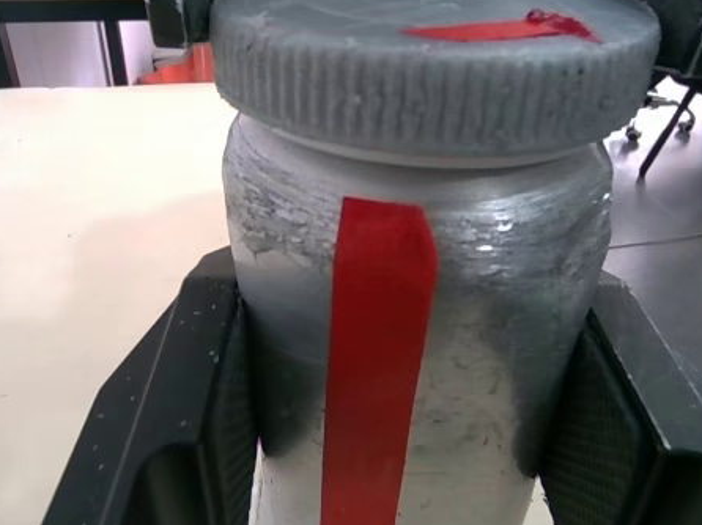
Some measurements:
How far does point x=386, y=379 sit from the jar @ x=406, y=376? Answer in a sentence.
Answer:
My estimate is 0.2 centimeters.
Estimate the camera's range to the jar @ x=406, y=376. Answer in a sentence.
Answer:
I'd say 6.4 centimeters.
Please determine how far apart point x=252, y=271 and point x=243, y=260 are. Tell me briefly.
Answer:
~0.2 centimeters
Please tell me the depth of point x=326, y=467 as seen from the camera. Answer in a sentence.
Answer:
Its depth is about 7.3 centimeters.
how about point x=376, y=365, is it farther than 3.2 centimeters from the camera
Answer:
yes
